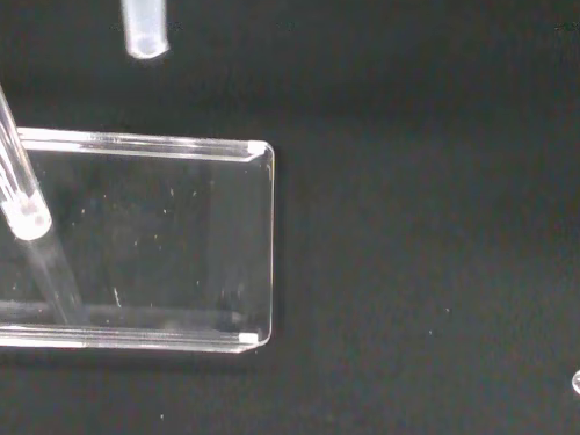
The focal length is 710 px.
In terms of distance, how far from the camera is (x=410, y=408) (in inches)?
10.58

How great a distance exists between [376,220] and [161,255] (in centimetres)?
9.3

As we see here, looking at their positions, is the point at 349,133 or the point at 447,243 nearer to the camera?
the point at 447,243

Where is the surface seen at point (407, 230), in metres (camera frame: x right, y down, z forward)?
(0.051, 0.005, 0.308)

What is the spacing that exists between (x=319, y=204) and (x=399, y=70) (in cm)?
9.2

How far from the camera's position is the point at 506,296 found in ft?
0.974

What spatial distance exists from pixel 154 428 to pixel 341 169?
13.7cm

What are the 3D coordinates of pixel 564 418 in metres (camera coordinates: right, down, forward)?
(0.102, 0.075, 0.274)

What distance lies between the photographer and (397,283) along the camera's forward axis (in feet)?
0.966

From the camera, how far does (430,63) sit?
0.359 meters

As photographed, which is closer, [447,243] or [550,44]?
[447,243]

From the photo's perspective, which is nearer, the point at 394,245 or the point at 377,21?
the point at 394,245

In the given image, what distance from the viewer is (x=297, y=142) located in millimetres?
326

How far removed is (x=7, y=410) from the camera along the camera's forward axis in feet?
0.828

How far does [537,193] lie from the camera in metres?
0.326

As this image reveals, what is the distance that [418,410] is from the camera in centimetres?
26.9

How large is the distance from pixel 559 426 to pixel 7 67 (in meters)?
0.282

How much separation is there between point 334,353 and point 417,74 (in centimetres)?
15.3

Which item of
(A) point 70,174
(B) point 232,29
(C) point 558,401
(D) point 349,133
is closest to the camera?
(C) point 558,401

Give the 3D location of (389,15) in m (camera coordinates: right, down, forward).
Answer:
(0.052, -0.106, 0.374)

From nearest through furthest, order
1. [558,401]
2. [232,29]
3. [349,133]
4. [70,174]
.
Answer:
[558,401] < [70,174] < [349,133] < [232,29]

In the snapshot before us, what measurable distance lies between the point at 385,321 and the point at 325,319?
0.95 inches

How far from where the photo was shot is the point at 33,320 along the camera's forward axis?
26.8 centimetres
